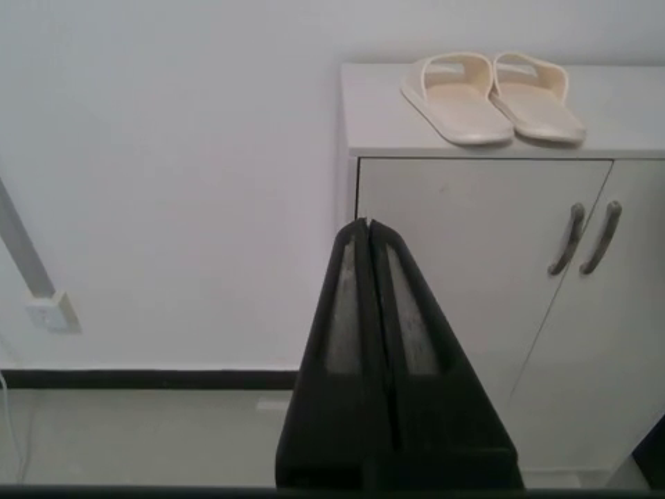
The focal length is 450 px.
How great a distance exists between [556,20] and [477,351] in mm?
399

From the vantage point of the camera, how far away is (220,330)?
0.790 meters

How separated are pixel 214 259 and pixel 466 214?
1.418ft

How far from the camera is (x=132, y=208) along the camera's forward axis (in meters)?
0.638

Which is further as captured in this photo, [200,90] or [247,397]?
[247,397]

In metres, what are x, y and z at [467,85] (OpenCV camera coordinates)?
(0.126, -0.154, 0.422)

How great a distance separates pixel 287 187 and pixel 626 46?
0.463 m

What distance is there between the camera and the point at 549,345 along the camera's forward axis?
1.644 ft

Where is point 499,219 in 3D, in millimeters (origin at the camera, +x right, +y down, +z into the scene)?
(144, -26, 392)

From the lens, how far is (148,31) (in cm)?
50.6

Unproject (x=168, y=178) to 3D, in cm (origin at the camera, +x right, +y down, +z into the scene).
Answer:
(-22.5, -9.8, 61.2)

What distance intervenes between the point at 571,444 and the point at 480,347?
30.1 cm

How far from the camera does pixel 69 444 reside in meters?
0.794

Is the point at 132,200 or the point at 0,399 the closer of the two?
the point at 132,200

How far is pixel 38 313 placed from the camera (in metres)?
0.727

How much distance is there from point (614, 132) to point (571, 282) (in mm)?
144

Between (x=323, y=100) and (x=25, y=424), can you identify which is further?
(x=25, y=424)

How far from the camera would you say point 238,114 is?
1.855 feet

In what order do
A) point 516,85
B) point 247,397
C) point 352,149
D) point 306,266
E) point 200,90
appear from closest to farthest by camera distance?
1. point 352,149
2. point 516,85
3. point 200,90
4. point 306,266
5. point 247,397

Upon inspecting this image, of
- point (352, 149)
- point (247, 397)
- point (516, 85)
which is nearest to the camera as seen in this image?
point (352, 149)

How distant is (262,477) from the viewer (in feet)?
2.486

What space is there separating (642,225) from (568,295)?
94mm

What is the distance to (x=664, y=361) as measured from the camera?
0.526 m
